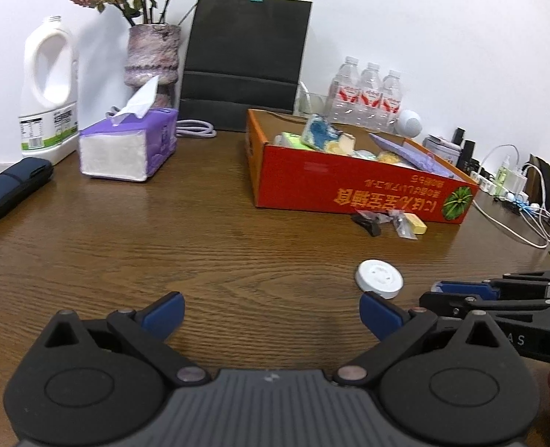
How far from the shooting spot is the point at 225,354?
0.147 metres

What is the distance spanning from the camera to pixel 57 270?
16.8 centimetres

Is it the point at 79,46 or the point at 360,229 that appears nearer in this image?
the point at 360,229

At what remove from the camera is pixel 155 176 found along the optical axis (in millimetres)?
329

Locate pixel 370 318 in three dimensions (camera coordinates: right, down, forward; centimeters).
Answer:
(4.7, 4.7, 12.4)

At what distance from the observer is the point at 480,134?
0.739 meters

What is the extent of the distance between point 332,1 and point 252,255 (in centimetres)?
69.1

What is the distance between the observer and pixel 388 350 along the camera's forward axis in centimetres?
6.9

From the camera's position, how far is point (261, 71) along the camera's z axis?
0.529 meters

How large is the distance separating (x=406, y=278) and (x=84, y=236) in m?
0.301

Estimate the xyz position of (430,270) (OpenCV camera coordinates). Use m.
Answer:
(0.161, 0.048, 0.249)

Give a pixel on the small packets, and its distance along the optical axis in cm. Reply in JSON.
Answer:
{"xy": [402, 225], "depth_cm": 30.5}

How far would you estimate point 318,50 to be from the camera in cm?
60.5

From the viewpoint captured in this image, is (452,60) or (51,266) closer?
(51,266)

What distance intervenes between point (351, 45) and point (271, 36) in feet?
0.800

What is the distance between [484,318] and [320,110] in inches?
26.76

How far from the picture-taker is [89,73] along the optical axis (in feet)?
1.838

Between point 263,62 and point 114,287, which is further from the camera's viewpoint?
point 263,62
